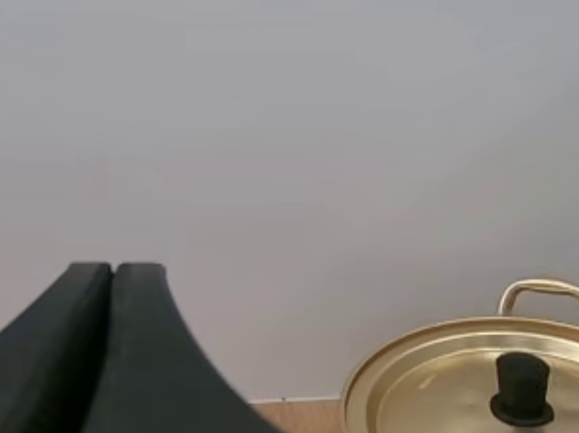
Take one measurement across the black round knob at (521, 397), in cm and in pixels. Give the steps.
Physical size ≈ 3.2 cm
Opposite edges: (521, 353), (521, 426)
Size in pixels = 426 − 353 = 73 px
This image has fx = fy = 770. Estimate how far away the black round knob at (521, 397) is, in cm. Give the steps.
Depth = focal length × physical size / size in pixels = 770 × 3.2 / 73 = 33.8 cm
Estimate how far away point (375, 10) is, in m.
0.435
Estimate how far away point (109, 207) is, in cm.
47.9
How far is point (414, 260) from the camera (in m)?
0.477
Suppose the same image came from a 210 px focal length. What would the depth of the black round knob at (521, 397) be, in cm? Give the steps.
Depth = focal length × physical size / size in pixels = 210 × 3.2 / 73 = 9.2 cm
